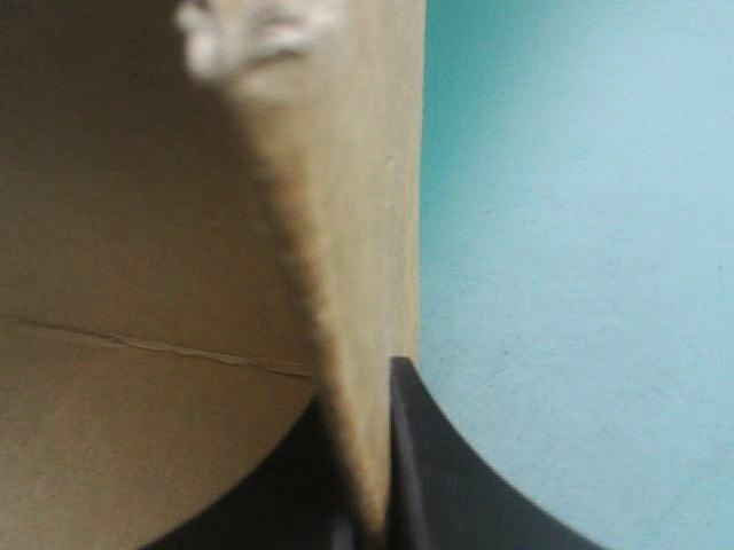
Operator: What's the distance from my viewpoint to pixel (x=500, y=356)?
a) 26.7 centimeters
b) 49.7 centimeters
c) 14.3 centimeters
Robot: a
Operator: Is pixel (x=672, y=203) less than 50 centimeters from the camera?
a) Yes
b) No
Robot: a
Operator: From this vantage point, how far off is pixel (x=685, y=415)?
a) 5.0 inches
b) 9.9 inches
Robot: b
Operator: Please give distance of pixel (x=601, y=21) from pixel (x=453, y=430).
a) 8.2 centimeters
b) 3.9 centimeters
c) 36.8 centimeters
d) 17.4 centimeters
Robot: c
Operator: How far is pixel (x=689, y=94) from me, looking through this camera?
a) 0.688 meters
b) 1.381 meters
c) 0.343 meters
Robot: c
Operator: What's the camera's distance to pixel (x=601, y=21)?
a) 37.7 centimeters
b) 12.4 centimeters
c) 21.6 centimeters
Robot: a
